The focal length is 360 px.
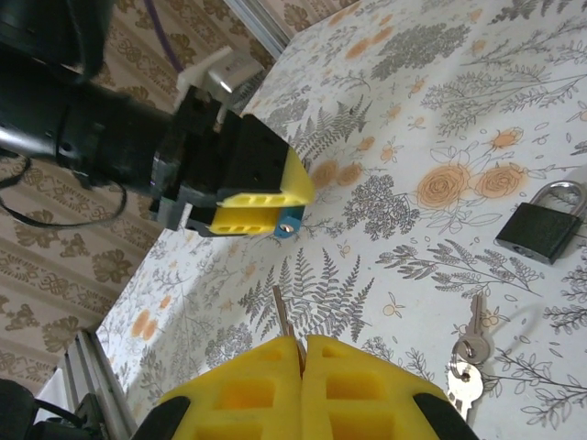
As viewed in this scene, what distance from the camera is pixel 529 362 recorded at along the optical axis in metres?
0.176

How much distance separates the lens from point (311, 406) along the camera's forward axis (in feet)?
0.200

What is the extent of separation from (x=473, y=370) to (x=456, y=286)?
0.169 feet

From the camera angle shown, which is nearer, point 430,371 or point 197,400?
point 197,400

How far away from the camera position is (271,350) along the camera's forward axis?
82mm

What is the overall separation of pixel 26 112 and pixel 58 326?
1.905ft

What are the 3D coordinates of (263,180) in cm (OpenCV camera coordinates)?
(-1.9, -2.4, 21.6)

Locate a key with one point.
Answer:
[282,316]

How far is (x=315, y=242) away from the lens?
1.109 ft

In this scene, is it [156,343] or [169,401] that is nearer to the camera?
[169,401]

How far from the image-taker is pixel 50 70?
195 mm

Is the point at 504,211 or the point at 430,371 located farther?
the point at 504,211

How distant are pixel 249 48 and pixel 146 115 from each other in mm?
676

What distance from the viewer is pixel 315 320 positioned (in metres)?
0.285

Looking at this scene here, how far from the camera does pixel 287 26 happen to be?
793 mm

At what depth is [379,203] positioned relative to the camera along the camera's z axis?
310 mm

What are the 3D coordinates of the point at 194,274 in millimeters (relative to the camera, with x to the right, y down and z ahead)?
(-132, 72, 467)

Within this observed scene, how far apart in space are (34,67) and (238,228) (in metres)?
0.154
